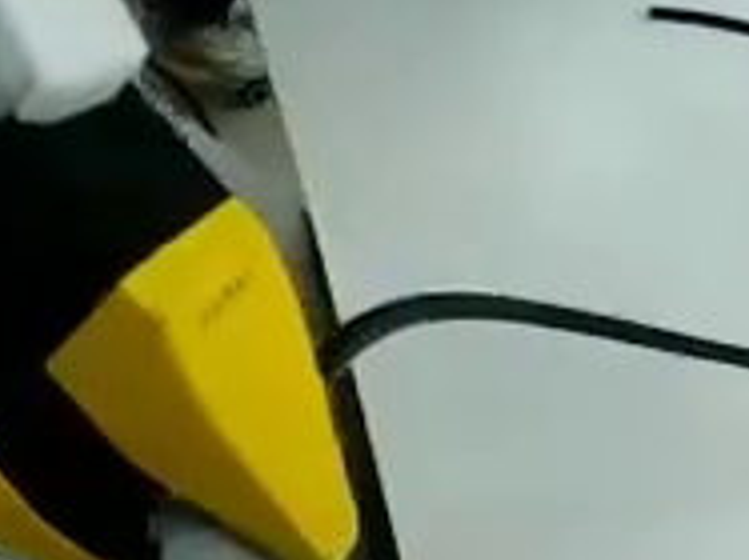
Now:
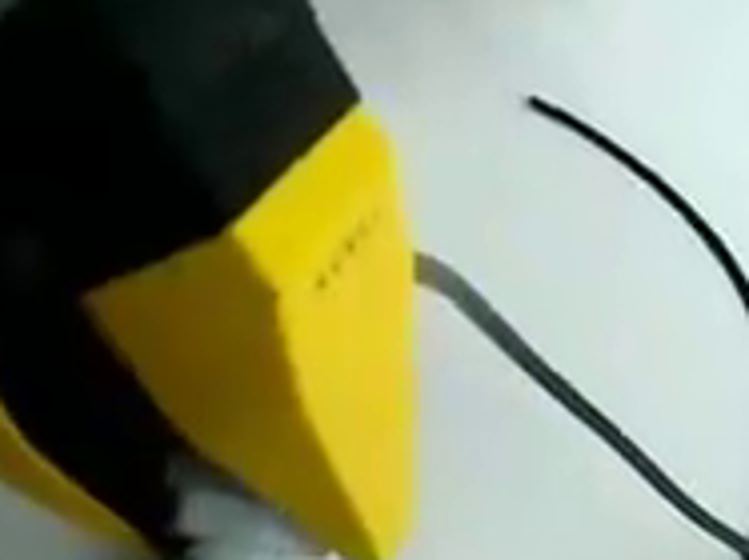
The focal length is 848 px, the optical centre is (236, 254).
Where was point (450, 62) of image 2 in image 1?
out of view
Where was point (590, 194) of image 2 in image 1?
out of view
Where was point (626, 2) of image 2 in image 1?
out of view
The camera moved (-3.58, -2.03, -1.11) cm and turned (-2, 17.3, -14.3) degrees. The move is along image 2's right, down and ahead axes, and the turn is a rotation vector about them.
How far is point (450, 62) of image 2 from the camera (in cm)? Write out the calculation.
Same point in image 1: out of view, so can't triangulate
Estimated depth ≈ 50.2 cm
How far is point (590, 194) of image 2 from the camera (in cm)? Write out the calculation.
Same point in image 1: out of view, so can't triangulate
Estimated depth ≈ 42.9 cm
